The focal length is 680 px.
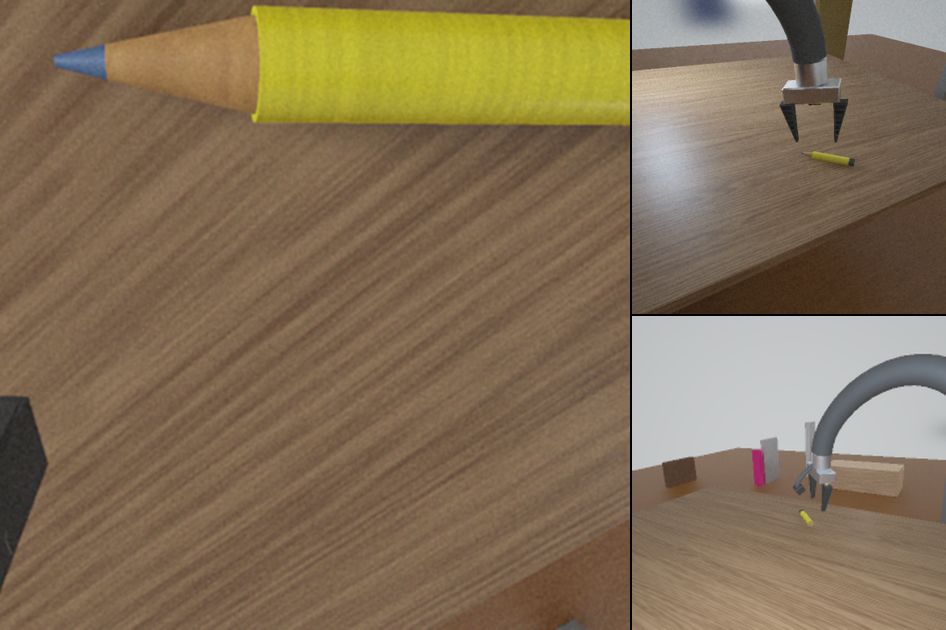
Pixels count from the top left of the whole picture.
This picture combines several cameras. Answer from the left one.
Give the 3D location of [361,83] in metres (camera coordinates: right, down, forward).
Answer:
(0.008, -0.038, 0.110)

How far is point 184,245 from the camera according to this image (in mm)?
142

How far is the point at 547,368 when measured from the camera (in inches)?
7.24

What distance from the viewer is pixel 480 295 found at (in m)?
0.165

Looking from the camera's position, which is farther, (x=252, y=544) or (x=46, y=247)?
(x=252, y=544)

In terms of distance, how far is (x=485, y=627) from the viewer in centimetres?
157.0

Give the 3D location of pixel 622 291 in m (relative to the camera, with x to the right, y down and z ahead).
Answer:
(0.078, -0.006, 0.172)

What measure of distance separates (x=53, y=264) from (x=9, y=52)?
0.042 m

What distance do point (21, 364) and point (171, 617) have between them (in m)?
0.114

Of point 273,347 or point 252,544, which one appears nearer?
point 273,347

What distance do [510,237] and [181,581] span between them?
0.143 m

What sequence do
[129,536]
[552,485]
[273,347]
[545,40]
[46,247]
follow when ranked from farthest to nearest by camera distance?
[552,485]
[129,536]
[273,347]
[46,247]
[545,40]

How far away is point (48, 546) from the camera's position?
18.9 centimetres

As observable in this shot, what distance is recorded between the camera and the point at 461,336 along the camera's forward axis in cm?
17.1

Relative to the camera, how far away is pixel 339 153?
13.6 centimetres

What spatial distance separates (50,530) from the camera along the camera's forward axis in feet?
0.609

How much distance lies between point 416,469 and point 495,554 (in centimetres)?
6.0
